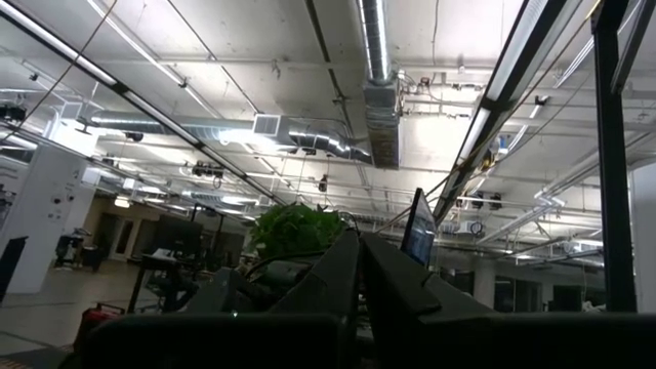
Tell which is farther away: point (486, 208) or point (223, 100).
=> Point (486, 208) is farther.
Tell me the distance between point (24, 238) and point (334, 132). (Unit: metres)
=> Around 3.55 meters.
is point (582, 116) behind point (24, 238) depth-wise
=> No
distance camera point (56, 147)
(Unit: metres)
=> The camera is 4.04 meters from point (56, 147).
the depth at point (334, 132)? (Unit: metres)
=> Around 3.21 meters.
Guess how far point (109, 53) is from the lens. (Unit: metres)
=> The depth is 2.87 meters.
